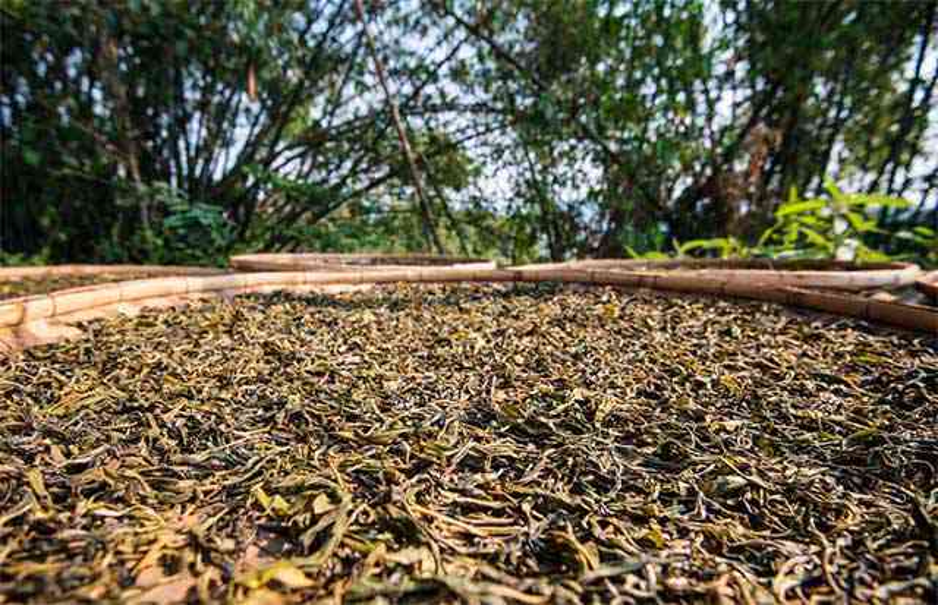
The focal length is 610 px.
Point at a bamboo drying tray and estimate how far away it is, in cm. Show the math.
Location: (767, 273)
Endpoints: (518, 267), (919, 276)
Apparent size = sqrt((919 - 518)^2 + (276 - 267)^2) = 401 px
True size ≈ 95.0 cm
Distance from the camera = focal length * true size / apparent size = 610 * 95.0 / 401 = 144.5 cm
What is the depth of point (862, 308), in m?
1.189
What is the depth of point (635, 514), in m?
0.684
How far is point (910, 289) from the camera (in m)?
1.402
